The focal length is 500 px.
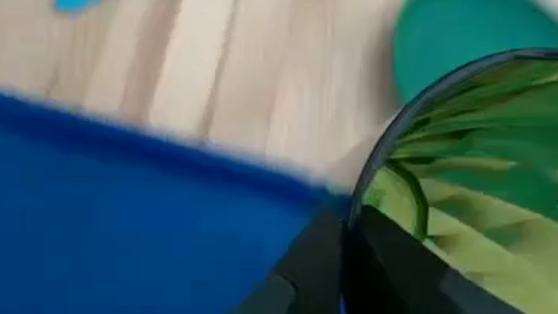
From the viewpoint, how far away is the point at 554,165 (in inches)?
5.49

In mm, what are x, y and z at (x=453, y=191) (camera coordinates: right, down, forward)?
(54, 10, 151)

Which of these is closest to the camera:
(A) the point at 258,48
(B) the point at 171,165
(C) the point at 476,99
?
(C) the point at 476,99

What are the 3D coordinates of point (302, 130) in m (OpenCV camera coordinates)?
(0.019, -0.022, 0.400)

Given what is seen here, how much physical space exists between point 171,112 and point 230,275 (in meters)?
0.13

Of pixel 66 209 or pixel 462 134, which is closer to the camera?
pixel 462 134

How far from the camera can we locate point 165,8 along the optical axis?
0.40 metres

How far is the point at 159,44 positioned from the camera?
388 mm

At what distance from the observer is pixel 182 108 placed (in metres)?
0.38

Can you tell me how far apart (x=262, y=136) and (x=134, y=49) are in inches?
4.71

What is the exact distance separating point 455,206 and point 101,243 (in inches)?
9.70

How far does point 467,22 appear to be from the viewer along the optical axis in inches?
18.66

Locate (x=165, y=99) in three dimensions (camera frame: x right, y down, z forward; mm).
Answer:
(-86, -43, 373)

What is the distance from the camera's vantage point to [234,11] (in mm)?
419

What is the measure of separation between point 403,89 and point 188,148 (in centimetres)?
19.0

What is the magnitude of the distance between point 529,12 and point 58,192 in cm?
46.4

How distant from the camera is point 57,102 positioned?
34.9 cm

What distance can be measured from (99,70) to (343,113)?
19.6cm

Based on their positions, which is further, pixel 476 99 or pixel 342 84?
pixel 342 84

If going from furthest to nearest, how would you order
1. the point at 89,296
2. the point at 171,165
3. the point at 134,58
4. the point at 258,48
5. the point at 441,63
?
1. the point at 441,63
2. the point at 258,48
3. the point at 134,58
4. the point at 171,165
5. the point at 89,296

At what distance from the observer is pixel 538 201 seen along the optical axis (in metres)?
0.14

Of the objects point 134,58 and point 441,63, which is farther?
point 441,63

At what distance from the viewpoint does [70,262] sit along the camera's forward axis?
316mm
